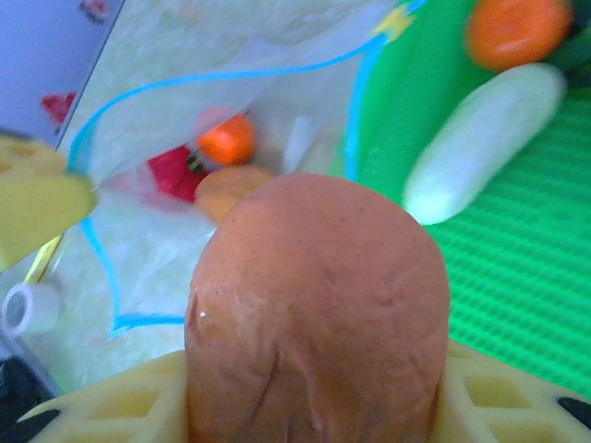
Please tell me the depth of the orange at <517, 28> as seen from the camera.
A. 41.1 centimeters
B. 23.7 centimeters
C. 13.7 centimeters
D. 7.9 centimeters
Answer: B.
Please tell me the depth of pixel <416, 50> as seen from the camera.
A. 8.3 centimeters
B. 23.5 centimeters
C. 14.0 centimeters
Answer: B.
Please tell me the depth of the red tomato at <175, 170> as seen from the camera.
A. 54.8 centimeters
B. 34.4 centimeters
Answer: B.
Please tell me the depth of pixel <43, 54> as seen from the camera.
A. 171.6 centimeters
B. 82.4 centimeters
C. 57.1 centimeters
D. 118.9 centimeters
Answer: C.
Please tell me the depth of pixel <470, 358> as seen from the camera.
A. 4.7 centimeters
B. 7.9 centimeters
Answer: B.
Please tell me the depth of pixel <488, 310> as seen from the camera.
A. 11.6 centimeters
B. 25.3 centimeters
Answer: B.
